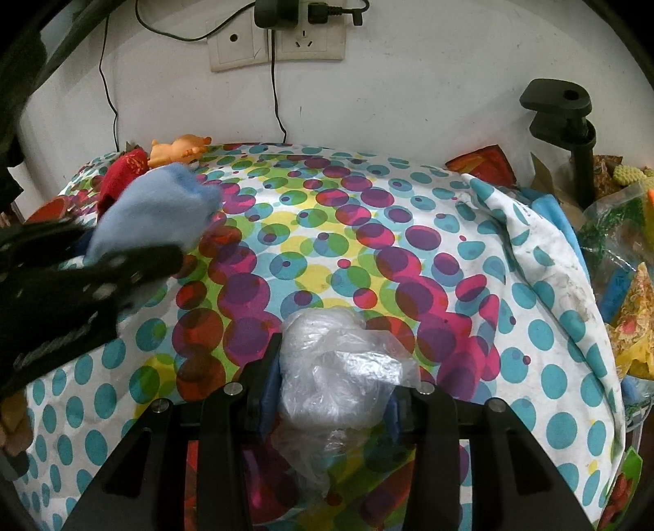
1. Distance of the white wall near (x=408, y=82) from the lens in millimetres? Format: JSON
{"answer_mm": 197}
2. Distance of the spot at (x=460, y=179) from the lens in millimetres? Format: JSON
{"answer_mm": 244}
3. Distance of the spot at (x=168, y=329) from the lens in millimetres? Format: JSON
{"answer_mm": 133}
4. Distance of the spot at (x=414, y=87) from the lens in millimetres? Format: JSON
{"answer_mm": 200}
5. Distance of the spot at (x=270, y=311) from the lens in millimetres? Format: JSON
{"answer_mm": 143}
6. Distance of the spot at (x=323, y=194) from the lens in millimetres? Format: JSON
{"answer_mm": 216}
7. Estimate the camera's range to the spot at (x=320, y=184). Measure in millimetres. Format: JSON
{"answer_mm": 229}
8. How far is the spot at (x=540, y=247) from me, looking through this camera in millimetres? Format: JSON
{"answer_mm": 139}
